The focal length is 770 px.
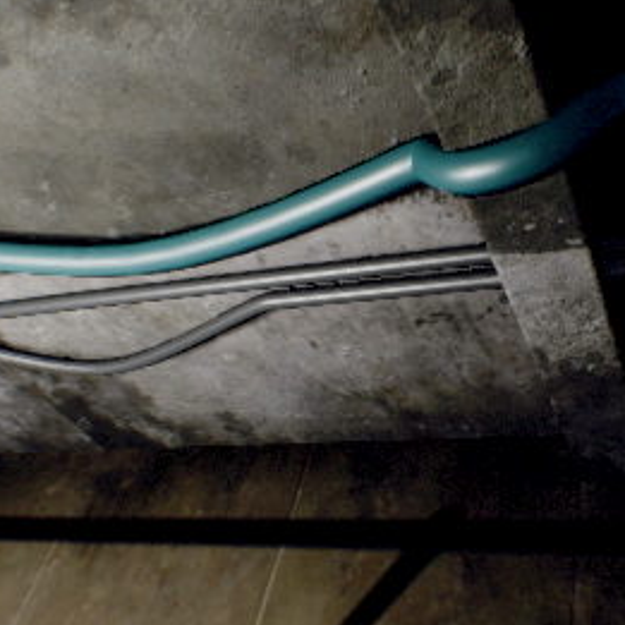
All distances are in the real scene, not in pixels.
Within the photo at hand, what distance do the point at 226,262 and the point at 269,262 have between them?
0.53 feet

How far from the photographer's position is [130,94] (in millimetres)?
2206

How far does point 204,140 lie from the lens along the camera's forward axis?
2.28 metres

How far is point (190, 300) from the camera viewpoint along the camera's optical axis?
2970mm

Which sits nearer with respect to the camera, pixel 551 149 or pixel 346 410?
pixel 551 149

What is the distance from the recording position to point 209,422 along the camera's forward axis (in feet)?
12.2

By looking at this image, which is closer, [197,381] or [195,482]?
[197,381]

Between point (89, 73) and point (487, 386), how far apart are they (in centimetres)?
173

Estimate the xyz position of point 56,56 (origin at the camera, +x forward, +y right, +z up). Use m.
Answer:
(2.15, -0.65, 0.68)

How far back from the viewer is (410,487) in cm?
319

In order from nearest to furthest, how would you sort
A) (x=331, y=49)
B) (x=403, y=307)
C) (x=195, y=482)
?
1. (x=331, y=49)
2. (x=403, y=307)
3. (x=195, y=482)

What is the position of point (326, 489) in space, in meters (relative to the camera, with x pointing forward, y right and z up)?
(3.39, 0.09, -0.77)

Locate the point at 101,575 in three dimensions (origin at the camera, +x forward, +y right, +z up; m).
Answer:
(3.66, -0.91, -1.18)

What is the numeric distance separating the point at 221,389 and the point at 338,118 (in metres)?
1.67

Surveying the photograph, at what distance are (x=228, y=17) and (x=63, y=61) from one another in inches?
20.6

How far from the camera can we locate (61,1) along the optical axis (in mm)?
1977

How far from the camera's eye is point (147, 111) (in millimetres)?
2246

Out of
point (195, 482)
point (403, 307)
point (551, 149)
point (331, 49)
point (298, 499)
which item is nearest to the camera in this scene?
point (551, 149)

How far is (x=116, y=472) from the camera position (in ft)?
13.4

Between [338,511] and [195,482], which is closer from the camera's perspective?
[338,511]

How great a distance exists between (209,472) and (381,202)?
2.09 metres

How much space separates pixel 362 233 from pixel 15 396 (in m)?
2.31

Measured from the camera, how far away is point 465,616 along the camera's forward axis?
2.72m
